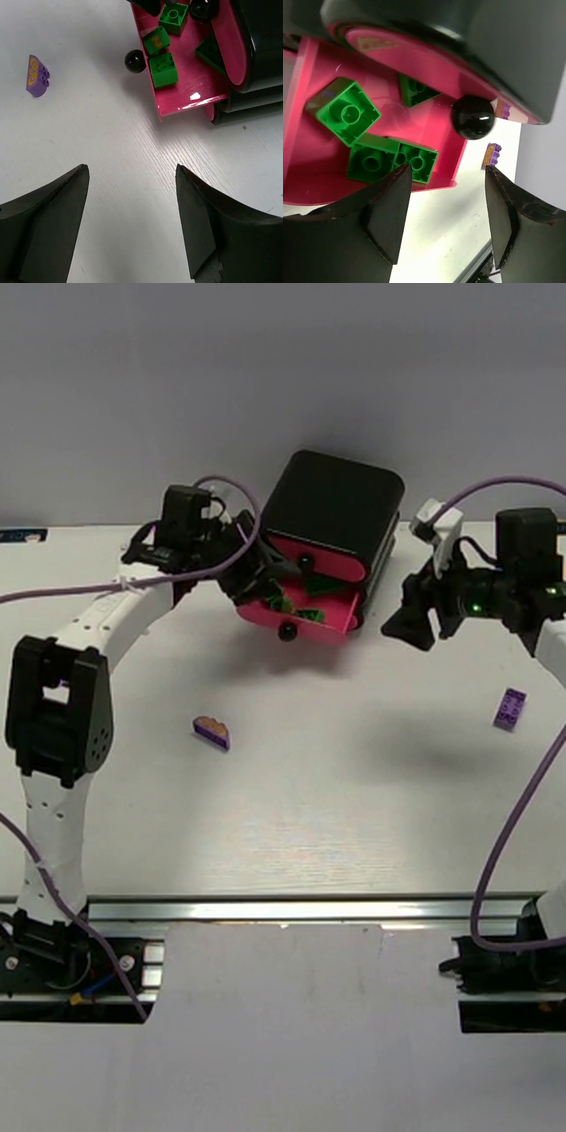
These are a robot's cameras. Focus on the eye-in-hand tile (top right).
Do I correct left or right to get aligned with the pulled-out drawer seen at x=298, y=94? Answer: left
